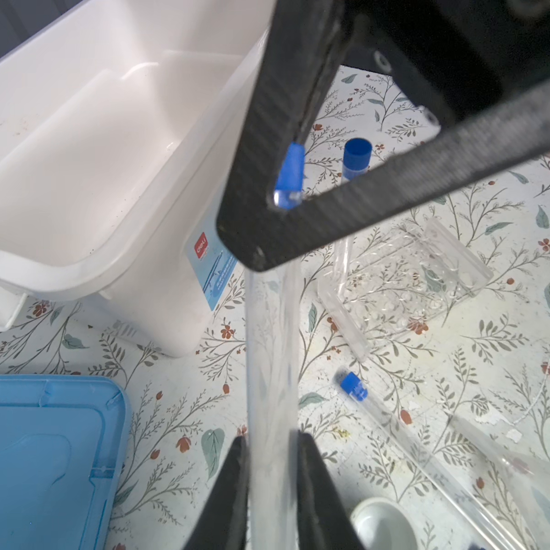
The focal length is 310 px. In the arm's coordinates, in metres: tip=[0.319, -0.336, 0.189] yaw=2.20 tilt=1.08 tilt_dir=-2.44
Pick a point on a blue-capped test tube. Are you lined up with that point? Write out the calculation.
Blue-capped test tube: pixel (271, 343)
Where the gripper would land if lowered vertically: (269, 454)
Offset right in the image: about 0.003 m
Offset up in the image: about 0.023 m
Image right, in the arm's axes = (cos(yaw), sin(yaw)) = (cos(2.20), sin(2.20)) = (-0.589, 0.808)
Image up, in the arm's axes = (-sin(yaw), cos(yaw)) = (-0.808, -0.589)
Move = offset right * image right + offset up * image up = 0.003 * (-0.589, 0.808) + 0.023 * (-0.808, -0.589) = (-0.020, -0.011) m
Goal = tip + move = (0.319, -0.336) + (-0.020, -0.011) = (0.299, -0.347) m
Distance to move = sqrt((-0.020)^2 + (-0.011)^2) = 0.023 m
Lined up (within 0.02 m)? 0.023 >= 0.02, so no
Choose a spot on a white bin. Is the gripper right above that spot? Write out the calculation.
White bin: pixel (69, 266)
Where the gripper would land if lowered vertically: (269, 454)
Offset right in the image: about -0.092 m
Offset up in the image: about 0.073 m
Image right, in the arm's axes = (cos(yaw), sin(yaw)) = (cos(2.20), sin(2.20)) = (-0.589, 0.808)
Image up, in the arm's axes = (-sin(yaw), cos(yaw)) = (-0.808, -0.589)
Move = offset right * image right + offset up * image up = -0.092 * (-0.589, 0.808) + 0.073 * (-0.808, -0.589) = (-0.005, -0.117) m
Goal = tip + move = (0.319, -0.336) + (-0.005, -0.117) = (0.314, -0.453) m
Distance to move = sqrt((-0.005)^2 + (-0.117)^2) = 0.117 m
Lined up (within 0.02 m)? 0.117 >= 0.02, so no
